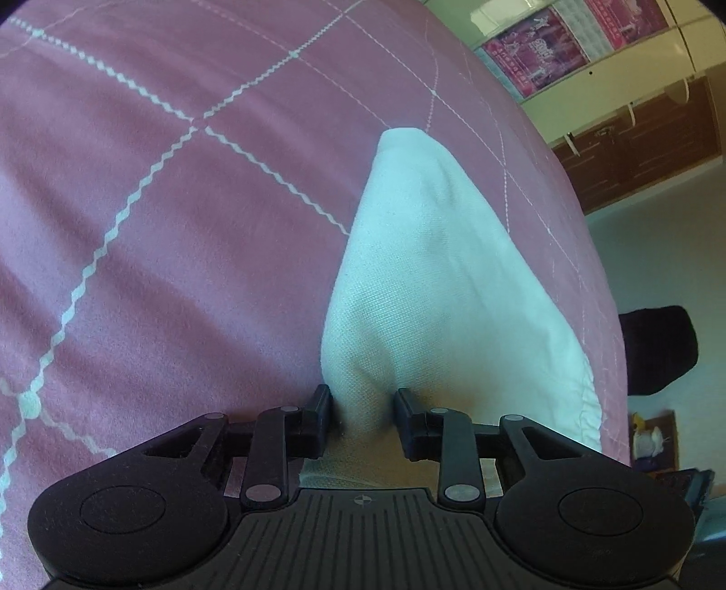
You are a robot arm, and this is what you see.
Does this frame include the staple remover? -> no
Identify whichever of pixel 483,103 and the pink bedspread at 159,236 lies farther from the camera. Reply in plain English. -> Pixel 483,103 is more distant.
